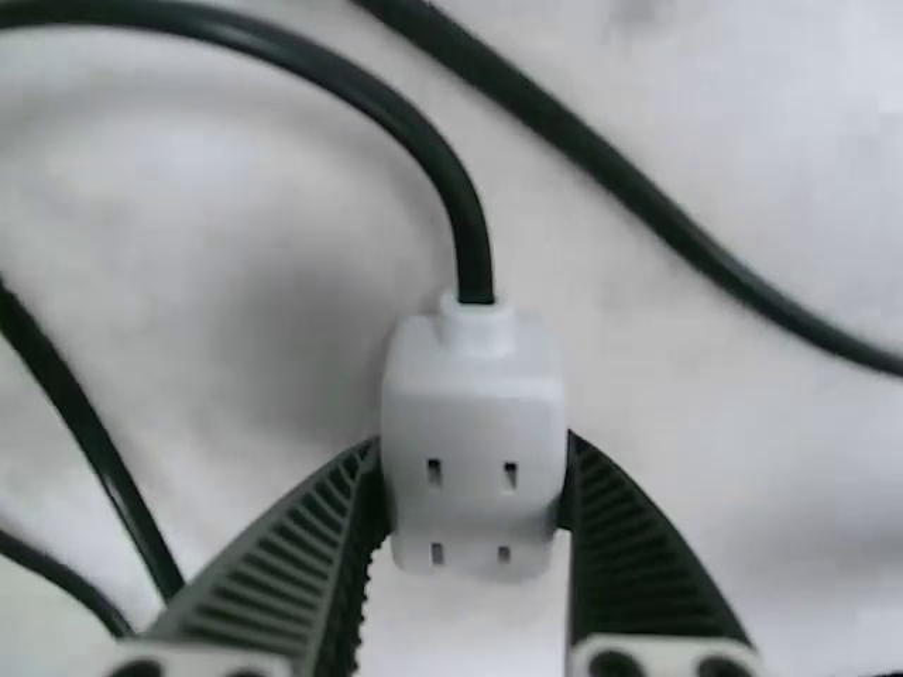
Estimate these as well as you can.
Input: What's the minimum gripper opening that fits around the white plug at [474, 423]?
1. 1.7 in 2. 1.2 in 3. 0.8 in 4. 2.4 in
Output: 2
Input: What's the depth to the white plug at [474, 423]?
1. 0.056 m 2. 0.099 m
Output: 2
